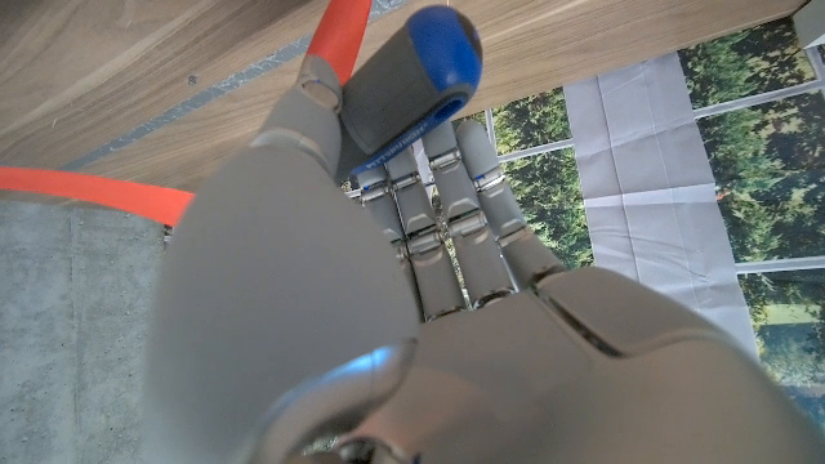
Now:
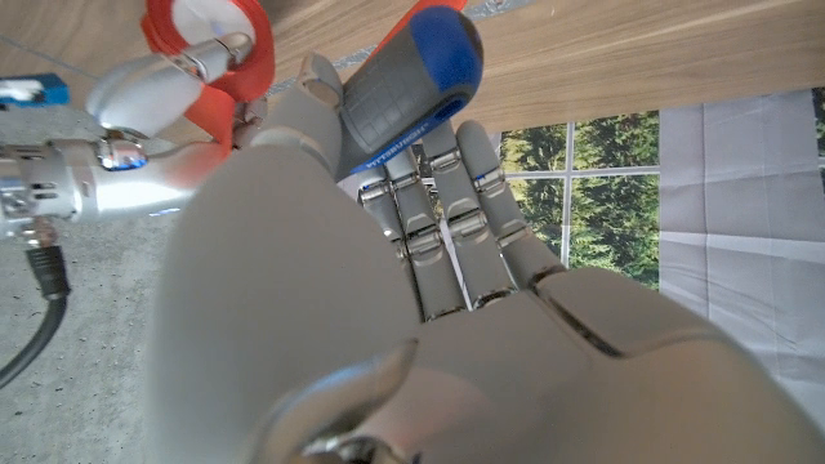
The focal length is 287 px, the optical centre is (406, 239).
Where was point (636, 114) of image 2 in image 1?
[543, 93]
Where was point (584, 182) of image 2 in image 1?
[510, 165]
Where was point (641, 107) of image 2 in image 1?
[546, 86]
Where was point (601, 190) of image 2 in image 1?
[526, 170]
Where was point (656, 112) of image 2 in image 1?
[561, 89]
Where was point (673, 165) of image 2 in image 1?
[583, 136]
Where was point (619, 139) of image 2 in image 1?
[533, 119]
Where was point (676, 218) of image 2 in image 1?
[594, 184]
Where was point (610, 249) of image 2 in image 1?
[545, 225]
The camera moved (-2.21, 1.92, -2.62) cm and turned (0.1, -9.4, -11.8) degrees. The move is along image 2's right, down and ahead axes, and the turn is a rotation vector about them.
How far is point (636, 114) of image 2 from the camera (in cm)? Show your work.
Match in image 1: (543, 93)
Lens distortion: small, but non-square pixels can throw off triangulation
Depth by eye ≈ 44.4 cm
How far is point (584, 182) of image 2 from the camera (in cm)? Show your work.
Match in image 1: (510, 165)
Lens distortion: small
Without the rotation = (510, 165) rotated by (-0.1, 9.4, 11.8) degrees = (581, 189)
Parallax in y = 189 − 182 = 7 px, too small to triangulate
Depth by eye ≈ 46.2 cm
